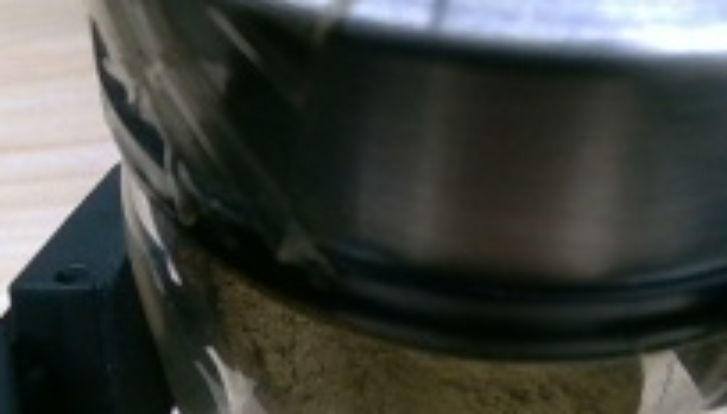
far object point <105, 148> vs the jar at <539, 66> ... Point <105, 148>
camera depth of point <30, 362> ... 7.4 centimetres
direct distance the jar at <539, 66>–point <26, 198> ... 21.6 centimetres
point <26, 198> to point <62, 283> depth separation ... 15.4 centimetres
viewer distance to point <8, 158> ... 23.8 centimetres
